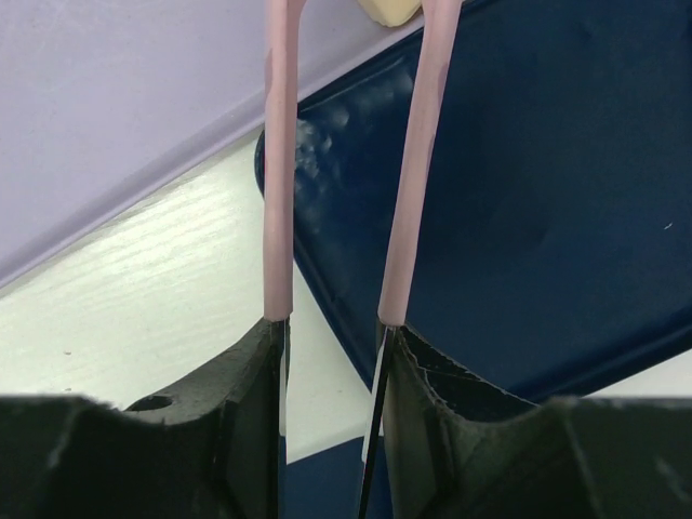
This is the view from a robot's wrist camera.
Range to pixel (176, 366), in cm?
21.3 cm
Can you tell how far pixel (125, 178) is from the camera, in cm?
17.4 cm
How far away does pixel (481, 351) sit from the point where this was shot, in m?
0.227 m
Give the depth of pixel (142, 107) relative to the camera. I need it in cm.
16.5 cm
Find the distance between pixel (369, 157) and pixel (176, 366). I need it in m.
0.128 m
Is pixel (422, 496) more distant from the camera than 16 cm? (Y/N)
N
